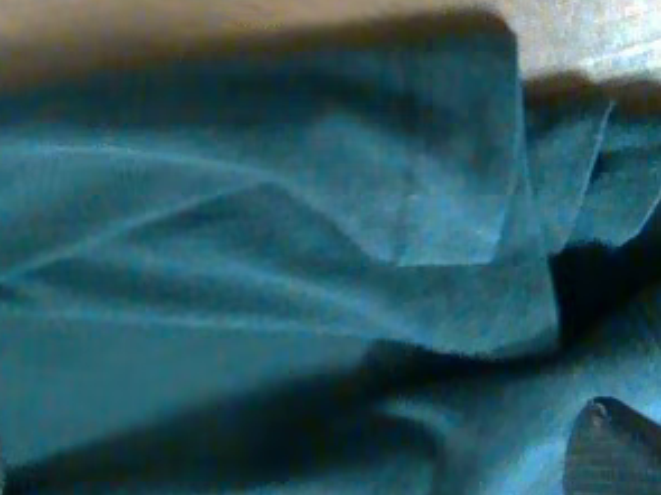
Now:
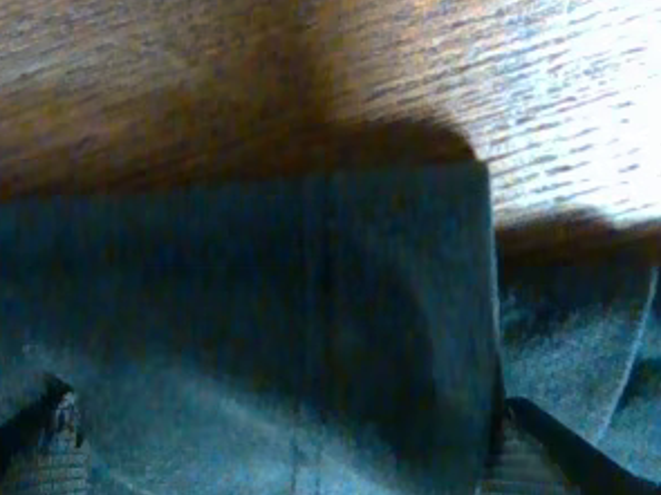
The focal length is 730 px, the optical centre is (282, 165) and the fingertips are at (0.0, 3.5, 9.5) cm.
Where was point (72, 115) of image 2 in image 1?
[283, 0]
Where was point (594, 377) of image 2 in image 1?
[576, 154]
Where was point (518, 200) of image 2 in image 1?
[537, 62]
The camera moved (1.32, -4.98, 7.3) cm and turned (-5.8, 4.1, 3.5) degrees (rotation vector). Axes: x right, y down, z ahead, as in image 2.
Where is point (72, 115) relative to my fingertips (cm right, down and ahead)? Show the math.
Match in image 1: (283, 0)
Lens distortion: small
Corrected for the turn = (283, 0) rotated by (5.8, -4.1, -3.5) degrees = (217, -79)
Disparity in y = -79 − 115 = -194 px
Pixels from centre = -79 − 165 = -244 px
Depth = (focal length × move down − pixels from centre × move ahead) / disparity = (730 × (-4.98) − (-244) × 7.3) / (-194) = (-3635.4 − (-1781.2)) / (-194) = -1854.2 / (-194) = 9.6 cm
Right of the camera = (x − centre x) × depth / focal length = (72 − 282) × 9.6 / 730 = -2.8 cm
Down from the camera = (y − centre y) × depth / focal length = (115 − 165) × 9.6 / 730 = -0.7 cm
From the fingertips = (right, down, depth) − fingertips = (-2.8, -0.7, 9.6) − (0.0, 3.5, 9.5) = (-2.8, -4.2, 0.1) cm
Would the fingertips close on that exact spot? no
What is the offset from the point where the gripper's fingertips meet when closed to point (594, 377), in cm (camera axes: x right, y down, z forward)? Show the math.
Match in image 1: (576, 154)
Lens distortion: small
Corrected for the turn = (576, 154) rotated by (5.8, -4.1, -3.5) degrees = (515, 65)
Disparity in y = 65 − 377 = -312 px
Pixels from centre = 65 − 165 = -100 px
Depth = (focal length × move down − pixels from centre × move ahead) / disparity = (730 × (-4.98) − (-100) × 7.3) / (-312) = (-3635.4 − (-730)) / (-312) = -2905.4 / (-312) = 9.3 cm
Right of the camera = (x − centre x) × depth / focal length = (594 − 282) × 9.3 / 730 = 4.0 cm
Down from the camera = (y − centre y) × depth / focal length = (377 − 165) × 9.3 / 730 = 2.7 cm
From the fingertips = (right, down, depth) − fingertips = (4.0, 2.7, 9.3) − (0.0, 3.5, 9.5) = (4.0, -0.8, -0.2) cm
Would the fingertips close on that exact spot? maybe
